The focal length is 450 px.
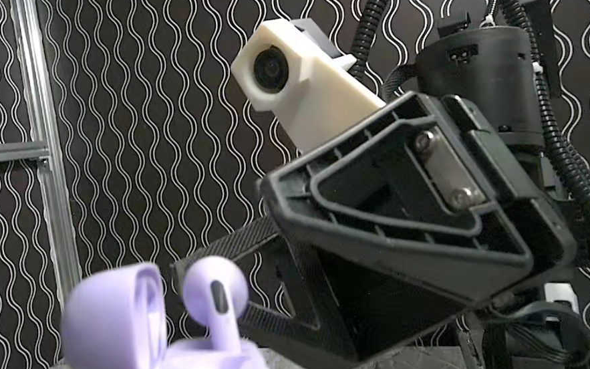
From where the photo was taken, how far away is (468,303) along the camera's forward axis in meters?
0.15

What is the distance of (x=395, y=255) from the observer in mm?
132

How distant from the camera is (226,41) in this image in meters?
0.77

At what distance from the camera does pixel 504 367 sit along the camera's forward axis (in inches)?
16.80

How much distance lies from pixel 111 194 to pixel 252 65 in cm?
76.0

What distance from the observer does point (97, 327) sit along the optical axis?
7.4 cm

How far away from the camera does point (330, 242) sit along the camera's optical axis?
0.410 ft

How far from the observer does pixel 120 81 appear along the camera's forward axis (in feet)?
2.73

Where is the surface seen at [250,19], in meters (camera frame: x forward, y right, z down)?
(0.754, -0.083, -0.266)

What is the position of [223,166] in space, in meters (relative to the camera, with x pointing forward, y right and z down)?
(0.807, -0.137, -0.034)

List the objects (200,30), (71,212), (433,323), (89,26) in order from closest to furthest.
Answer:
1. (433,323)
2. (200,30)
3. (89,26)
4. (71,212)

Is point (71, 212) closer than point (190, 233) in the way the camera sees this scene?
No

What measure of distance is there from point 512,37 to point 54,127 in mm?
888

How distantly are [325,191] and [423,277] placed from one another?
0.04m

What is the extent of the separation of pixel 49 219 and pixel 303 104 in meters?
0.85

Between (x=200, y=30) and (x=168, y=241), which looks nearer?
(x=200, y=30)

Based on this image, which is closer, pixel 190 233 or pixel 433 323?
pixel 433 323

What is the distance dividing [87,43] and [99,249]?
401mm

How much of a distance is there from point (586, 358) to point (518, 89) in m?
0.26

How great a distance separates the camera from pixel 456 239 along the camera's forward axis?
0.474 ft

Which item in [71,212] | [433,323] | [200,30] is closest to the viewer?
[433,323]

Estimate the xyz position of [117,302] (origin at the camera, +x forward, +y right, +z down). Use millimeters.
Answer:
(75, -31, 19)

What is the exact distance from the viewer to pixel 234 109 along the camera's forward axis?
30.91 inches
